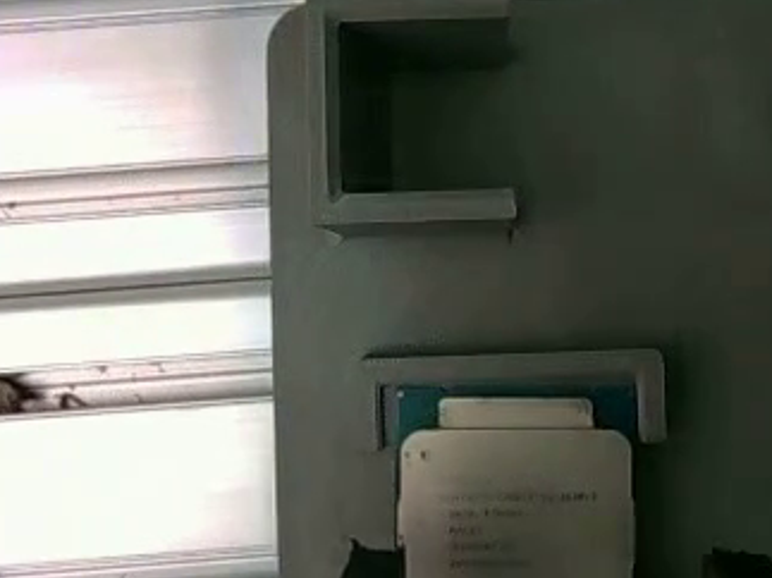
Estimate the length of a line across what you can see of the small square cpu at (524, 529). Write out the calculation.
Real size ≈ 4.3 cm
Edges: (400, 534), (634, 526)
Size in pixels = √((634 - 400)² + (534 - 526)²) = 234 px
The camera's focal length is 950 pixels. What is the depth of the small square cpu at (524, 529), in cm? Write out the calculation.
Distance from the camera = focal length · real size / size in pixels = 950 · 4.3 / 234 = 17.5 cm
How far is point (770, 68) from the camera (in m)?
0.19
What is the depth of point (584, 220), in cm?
19.0
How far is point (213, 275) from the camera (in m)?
0.20
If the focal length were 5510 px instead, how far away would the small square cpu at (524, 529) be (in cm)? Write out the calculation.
Distance from the camera = focal length · real size / size in pixels = 5510 · 4.3 / 234 = 101.3 cm
